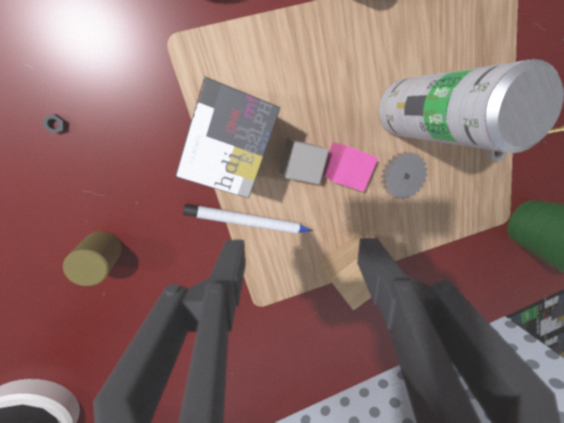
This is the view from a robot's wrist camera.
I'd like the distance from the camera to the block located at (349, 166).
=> Estimated at 27.6 cm.
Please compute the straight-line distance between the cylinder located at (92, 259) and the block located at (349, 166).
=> approx 22.9 cm
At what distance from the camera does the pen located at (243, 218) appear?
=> Around 29.5 cm.
